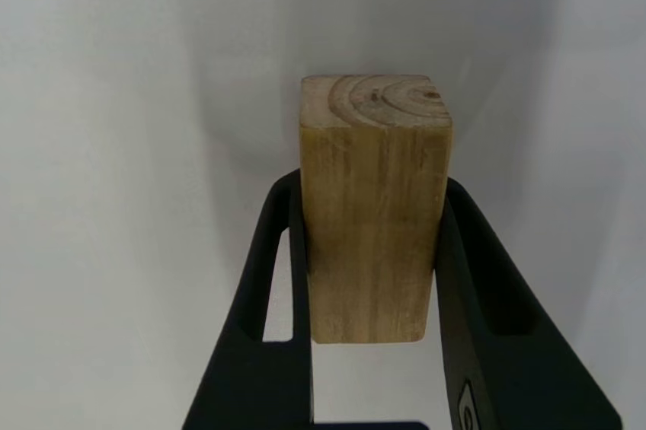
[request] How far does the chunky light-wood arched block lie from the point of view of this shot (cm)?
[reply] 10.1 cm
[request] How wide is the chunky light-wood arched block, so I know how far to open the claw (cm)?
[reply] 2.9 cm
[request] What is the longest measurement of the chunky light-wood arched block (cm)?
[reply] 6.4 cm
